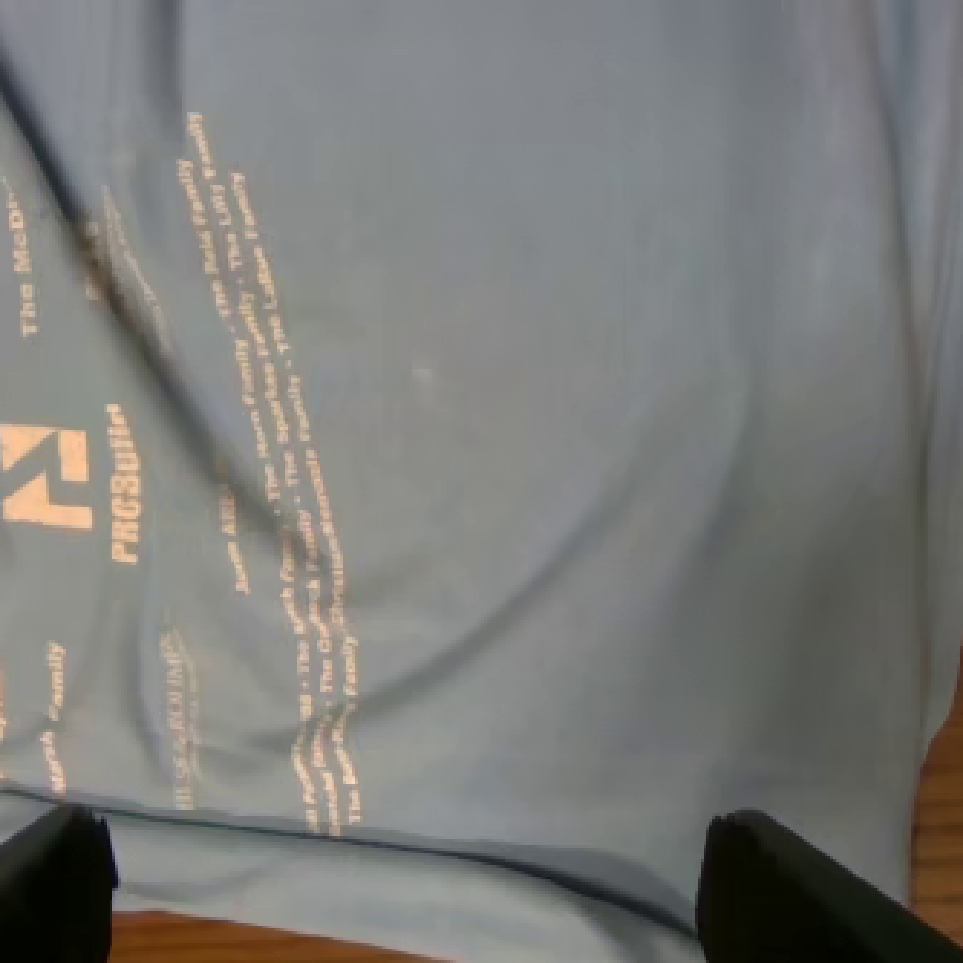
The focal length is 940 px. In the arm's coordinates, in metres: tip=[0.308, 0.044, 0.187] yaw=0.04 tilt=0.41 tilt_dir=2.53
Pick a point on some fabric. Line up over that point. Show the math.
Fabric: at (255, 416)
Spot straight below the gripper: (629, 518)
Error right in the image ≈ -0.126 m
Error up in the image ≈ 0.027 m
Image right, in the arm's axes = (cos(yaw), sin(yaw)) = (cos(0.04), sin(0.04)) = (0.999, 0.040)
Image up, in the arm's axes = (-sin(yaw), cos(yaw)) = (-0.040, 0.999)
Move = error right · image right + error up · image up = -0.126 · (0.999, 0.040) + 0.027 · (-0.040, 0.999) = (-0.127, 0.022) m
New position = tip + move = (0.308, 0.044) + (-0.127, 0.022) = (0.181, 0.066) m
Distance to move = √((-0.127)² + 0.022²) = 0.129 m
Lined up already (within 0.02 m)? 0.129 ≥ 0.02, so no
